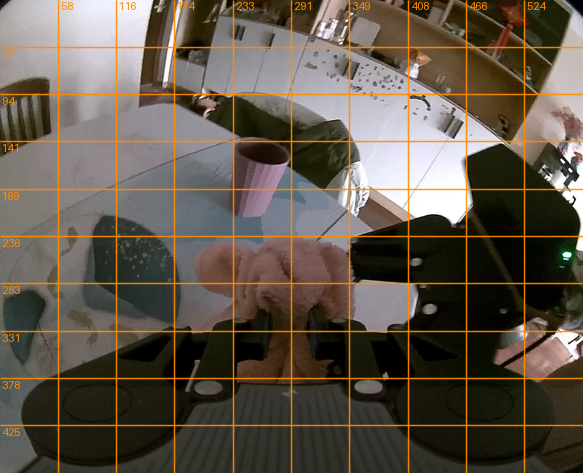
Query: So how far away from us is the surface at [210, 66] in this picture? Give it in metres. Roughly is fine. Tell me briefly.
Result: It's 2.2 metres away.
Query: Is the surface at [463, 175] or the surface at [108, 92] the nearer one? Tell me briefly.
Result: It's the surface at [108, 92].
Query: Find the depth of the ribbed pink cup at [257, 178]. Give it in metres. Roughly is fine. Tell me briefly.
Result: The camera is 0.4 metres from the ribbed pink cup at [257, 178].
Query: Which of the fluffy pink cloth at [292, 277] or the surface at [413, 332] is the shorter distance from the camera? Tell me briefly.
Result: That would be the surface at [413, 332].
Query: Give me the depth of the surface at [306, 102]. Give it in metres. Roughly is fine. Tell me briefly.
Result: Somewhere near 2.0 metres.
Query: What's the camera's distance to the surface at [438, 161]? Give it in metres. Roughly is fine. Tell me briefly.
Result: That's 1.7 metres.
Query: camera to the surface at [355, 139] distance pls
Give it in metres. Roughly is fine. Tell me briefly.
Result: Approximately 1.9 metres.
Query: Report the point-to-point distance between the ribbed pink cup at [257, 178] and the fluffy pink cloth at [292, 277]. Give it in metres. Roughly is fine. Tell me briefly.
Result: Around 0.2 metres.
